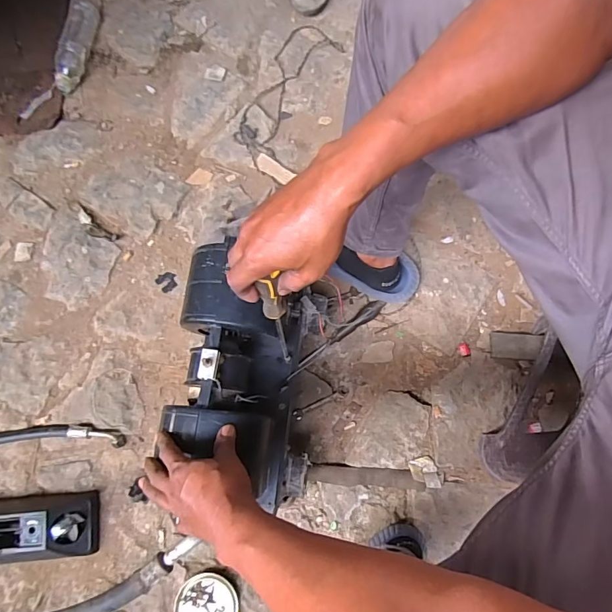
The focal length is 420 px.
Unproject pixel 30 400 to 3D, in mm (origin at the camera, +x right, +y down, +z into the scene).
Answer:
(-503, 178, 826)

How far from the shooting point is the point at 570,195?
36.0 centimetres

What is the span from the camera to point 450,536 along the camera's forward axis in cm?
67.4

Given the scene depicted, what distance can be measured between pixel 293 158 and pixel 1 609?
96.7 cm

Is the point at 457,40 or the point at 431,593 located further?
the point at 457,40

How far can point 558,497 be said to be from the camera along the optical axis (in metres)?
0.301

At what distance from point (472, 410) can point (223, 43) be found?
928 millimetres

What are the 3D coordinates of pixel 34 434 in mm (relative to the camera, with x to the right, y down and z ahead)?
(-487, 236, 804)

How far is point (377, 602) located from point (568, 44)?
38.7cm

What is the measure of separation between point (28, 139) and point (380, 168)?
91.2 centimetres

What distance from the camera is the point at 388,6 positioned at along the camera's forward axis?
36.0 centimetres

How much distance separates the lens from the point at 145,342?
837 mm

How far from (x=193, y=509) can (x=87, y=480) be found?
486mm

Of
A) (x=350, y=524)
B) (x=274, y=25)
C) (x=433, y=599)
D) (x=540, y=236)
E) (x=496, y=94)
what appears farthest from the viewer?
(x=274, y=25)

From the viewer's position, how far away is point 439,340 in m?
0.771

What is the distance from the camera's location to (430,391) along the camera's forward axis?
29.66 inches

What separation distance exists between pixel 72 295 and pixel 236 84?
1.800 ft

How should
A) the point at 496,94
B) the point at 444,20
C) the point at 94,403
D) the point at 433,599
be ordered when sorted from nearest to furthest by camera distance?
the point at 433,599 → the point at 496,94 → the point at 444,20 → the point at 94,403

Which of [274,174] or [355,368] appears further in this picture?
[274,174]

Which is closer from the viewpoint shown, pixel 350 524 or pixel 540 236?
pixel 540 236

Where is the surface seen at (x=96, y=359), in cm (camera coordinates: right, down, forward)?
(-39.0, 10.5, 83.4)

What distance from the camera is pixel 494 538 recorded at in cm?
30.8

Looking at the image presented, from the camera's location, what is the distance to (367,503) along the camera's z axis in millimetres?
710
